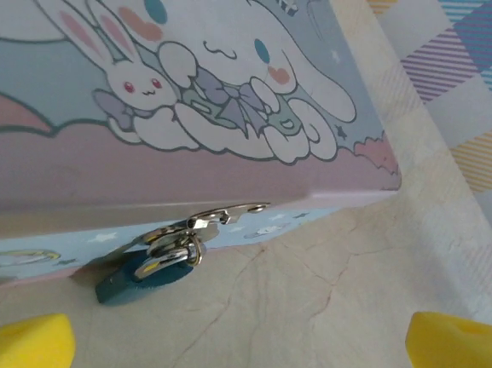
Picture this frame reflected across its vertical center line. On which side of the silver metal hasp located at (221, 214), left or right, does the small dark teal padlock located at (130, 283) land?
=> right
Pulling a string tight with the silver metal hasp located at (221, 214) as the anchor and the small dark teal padlock located at (130, 283) as the far end, which way does it stretch in the image, right or left?
=> left
